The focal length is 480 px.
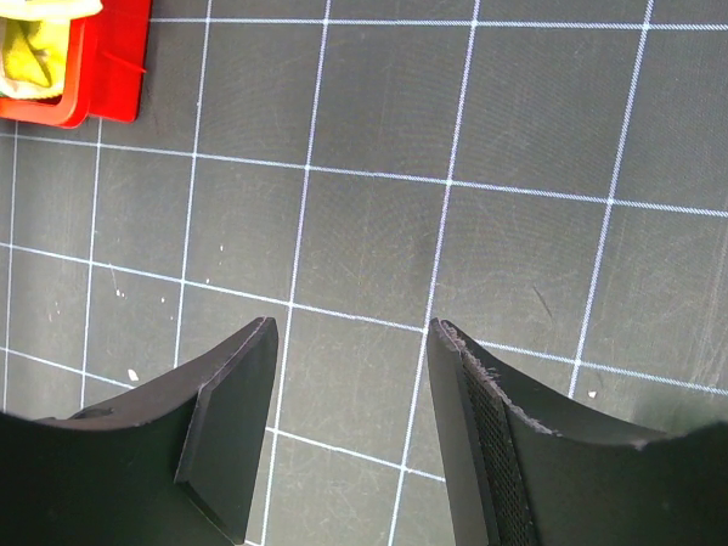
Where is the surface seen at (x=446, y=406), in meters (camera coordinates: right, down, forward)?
(0.021, 0.034, 0.122)

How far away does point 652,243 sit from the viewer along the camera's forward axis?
0.987 ft

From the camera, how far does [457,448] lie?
10.8cm

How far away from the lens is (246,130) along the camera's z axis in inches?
14.94

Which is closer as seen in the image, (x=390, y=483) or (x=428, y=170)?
(x=428, y=170)

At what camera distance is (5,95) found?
350 millimetres

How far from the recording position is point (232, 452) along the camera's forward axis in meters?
0.10

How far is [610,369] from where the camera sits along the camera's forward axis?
314mm

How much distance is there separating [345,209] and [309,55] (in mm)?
121

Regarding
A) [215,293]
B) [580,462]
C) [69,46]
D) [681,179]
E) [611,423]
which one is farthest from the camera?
[215,293]

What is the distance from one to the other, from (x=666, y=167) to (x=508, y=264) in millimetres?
112

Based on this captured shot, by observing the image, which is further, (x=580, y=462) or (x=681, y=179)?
(x=681, y=179)

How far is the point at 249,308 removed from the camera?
39.2 cm

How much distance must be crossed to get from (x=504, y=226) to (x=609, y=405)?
138 mm

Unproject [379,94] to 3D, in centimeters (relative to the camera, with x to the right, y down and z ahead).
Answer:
(1.1, -13.0, 34.5)

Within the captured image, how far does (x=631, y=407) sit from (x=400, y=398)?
156 millimetres

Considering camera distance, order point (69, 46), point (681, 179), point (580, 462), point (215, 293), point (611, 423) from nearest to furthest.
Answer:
point (580, 462)
point (611, 423)
point (681, 179)
point (69, 46)
point (215, 293)

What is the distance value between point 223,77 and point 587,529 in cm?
40.3

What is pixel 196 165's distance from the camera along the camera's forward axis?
1.300ft

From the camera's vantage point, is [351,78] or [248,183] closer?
[351,78]

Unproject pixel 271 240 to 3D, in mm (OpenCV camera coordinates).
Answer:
(-74, -26, 381)

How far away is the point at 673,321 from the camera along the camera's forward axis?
301mm

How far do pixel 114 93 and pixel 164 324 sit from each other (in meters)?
0.20
